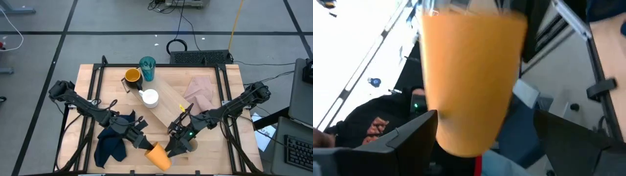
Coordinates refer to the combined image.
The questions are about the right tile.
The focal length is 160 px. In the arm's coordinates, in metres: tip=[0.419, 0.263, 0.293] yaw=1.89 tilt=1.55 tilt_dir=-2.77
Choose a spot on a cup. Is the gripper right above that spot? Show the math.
Cup: pixel (467, 73)
Going straight down, the gripper lands at: (485, 116)
Error right in the image ≈ 0.025 m, ignoring height (the point only appears left of the landing spot because of the viewpoint)
Error up in the image ≈ -0.001 m
Image right, in the arm's axes = (cos(yaw), sin(yaw)) = (cos(1.89), sin(1.89)) = (-0.314, 0.949)
Image up, in the arm's axes = (-sin(yaw), cos(yaw)) = (-0.949, -0.314)
Move = error right * image right + error up * image up = 0.025 * (-0.314, 0.949) + (-0.001) * (-0.949, -0.314) = (-0.007, 0.024) m
New position = tip + move = (0.419, 0.263) + (-0.007, 0.024) = (0.412, 0.287) m
Distance to move = sqrt((-0.007)^2 + 0.024^2) = 0.025 m
Lined up (within 0.02 m)? 0.025 >= 0.02, so no
